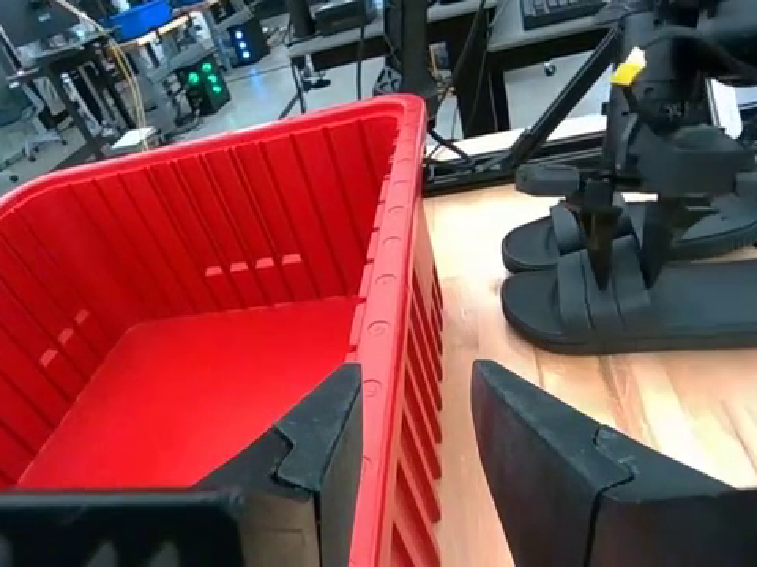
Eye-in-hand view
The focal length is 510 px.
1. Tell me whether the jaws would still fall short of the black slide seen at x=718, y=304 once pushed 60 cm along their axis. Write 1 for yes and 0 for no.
0
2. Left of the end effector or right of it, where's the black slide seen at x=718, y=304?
With respect to the fingers, the black slide seen at x=718, y=304 is located on the right.
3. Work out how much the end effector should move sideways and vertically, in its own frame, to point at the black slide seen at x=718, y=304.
To line the gripper up with the black slide seen at x=718, y=304 in its own frame, it should move 26.4 cm right and 9.2 cm down.
